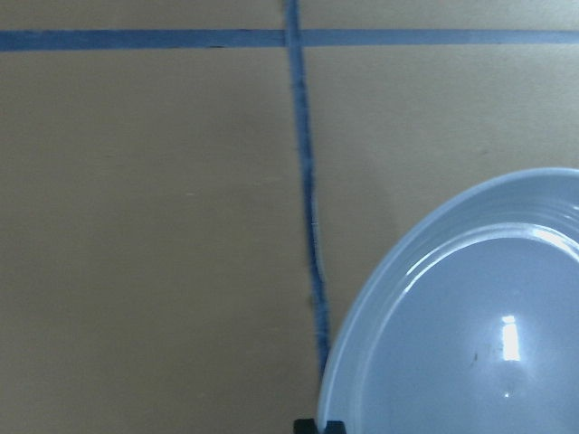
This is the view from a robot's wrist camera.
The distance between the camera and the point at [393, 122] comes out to 269mm.
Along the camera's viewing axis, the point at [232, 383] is 231mm out.
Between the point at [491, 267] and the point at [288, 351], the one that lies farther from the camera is the point at [288, 351].
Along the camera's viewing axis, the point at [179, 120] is 209mm out.
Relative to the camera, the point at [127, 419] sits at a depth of 207mm.
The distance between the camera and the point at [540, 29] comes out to 330mm.
